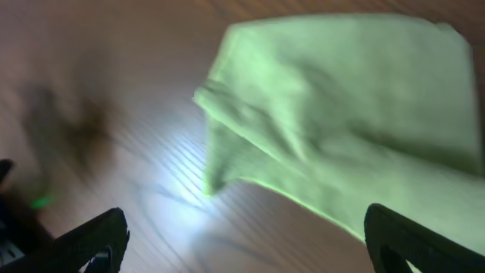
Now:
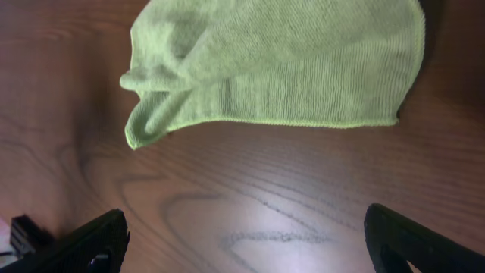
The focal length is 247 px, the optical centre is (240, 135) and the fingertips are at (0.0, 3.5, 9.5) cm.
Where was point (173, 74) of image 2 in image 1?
[290, 147]
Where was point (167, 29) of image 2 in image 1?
[295, 83]
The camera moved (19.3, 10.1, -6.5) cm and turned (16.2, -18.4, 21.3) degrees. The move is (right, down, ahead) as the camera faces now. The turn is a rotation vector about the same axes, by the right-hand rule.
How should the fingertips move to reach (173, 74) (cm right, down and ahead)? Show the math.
Match in image 1: (290, 147)
Lens distortion: small
Without the rotation = (290, 147) rotated by (-16.2, 18.4, -21.3) degrees = (401, 186)
Shift in x = 401 − 173 = 228 px
Pixels from centre = 401 − 240 = 161 px
Depth = (focal length × move right − pixels from centre × move ahead) / shift = (247 × 19.3 − 161 × (-6.5)) / 228 = (4767.1 − (-1046.5)) / 228 = 5813.6 / 228 = 25.5 cm
Right of the camera = (x − centre x) × depth / focal length = (173 − 240) × 25.5 / 247 = -6.9 cm
Down from the camera = (y − centre y) × depth / focal length = (74 − 135) × 25.5 / 247 = -6.3 cm
From the fingertips = (right, down, depth) − fingertips = (-6.9, -6.3, 25.5) − (0.0, 3.5, 9.5) = (-6.9, -9.8, 16.0) cm
Is that point where the fingertips would close? no
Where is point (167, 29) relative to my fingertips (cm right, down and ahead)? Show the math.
Match in image 1: (295, 83)
Lens distortion: small
Without the rotation = (295, 83) rotated by (-16.2, 18.4, -21.3) degrees = (370, 117)
Shift in x = 370 − 167 = 203 px
Pixels from centre = 370 − 240 = 130 px
Depth = (focal length × move right − pixels from centre × move ahead) / shift = (247 × 19.3 − 130 × (-6.5)) / 203 = (4767.1 − (-845)) / 203 = 5612.1 / 203 = 27.6 cm
Right of the camera = (x − centre x) × depth / focal length = (167 − 240) × 27.6 / 247 = -8.2 cm
Down from the camera = (y − centre y) × depth / focal length = (29 − 135) × 27.6 / 247 = -11.8 cm
From the fingertips = (right, down, depth) − fingertips = (-8.2, -11.8, 27.6) − (0.0, 3.5, 9.5) = (-8.2, -15.3, 18.1) cm
Is that point where the fingertips would close? no
